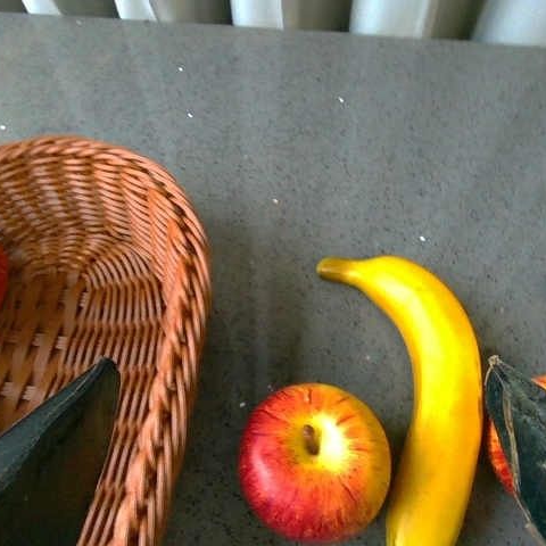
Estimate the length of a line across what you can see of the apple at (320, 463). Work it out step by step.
Physical size ≈ 7.0 cm
Edge pixels: (239, 463), (390, 463)
Size in pixels = 390 − 239 = 151 px
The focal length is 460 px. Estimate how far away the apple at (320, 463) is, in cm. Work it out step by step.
Distance from the camera = focal length × physical size / size in pixels = 460 × 7.0 / 151 = 21.3 cm
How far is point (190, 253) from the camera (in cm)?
25.0
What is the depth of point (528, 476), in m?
0.08
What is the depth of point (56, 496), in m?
0.07
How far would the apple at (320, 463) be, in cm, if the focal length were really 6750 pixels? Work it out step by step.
Distance from the camera = focal length × physical size / size in pixels = 6750 × 7.0 / 151 = 312.9 cm
